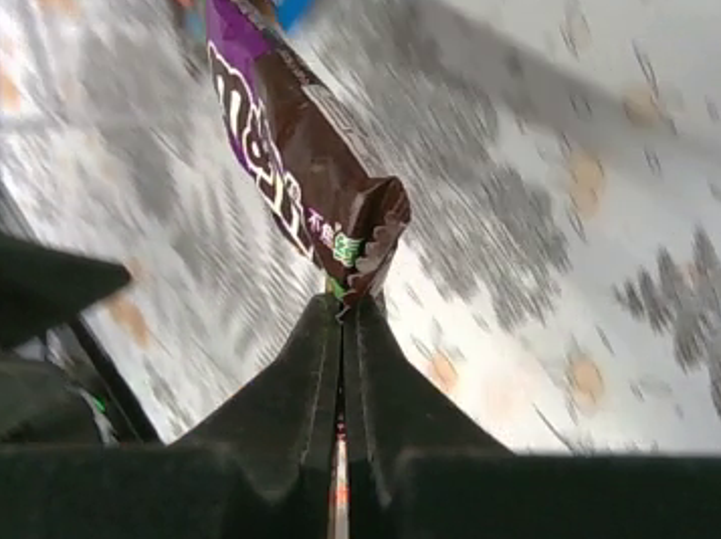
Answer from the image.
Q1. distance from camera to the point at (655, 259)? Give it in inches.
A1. I'd say 8.0 in.

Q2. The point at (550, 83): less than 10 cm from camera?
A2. No

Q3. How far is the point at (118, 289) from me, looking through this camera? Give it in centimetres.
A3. I'd say 37.3 cm.

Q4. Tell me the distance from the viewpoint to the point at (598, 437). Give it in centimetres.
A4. I'd say 23.3 cm.

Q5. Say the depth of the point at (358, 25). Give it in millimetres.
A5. Approximately 274 mm.

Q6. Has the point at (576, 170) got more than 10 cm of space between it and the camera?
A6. Yes

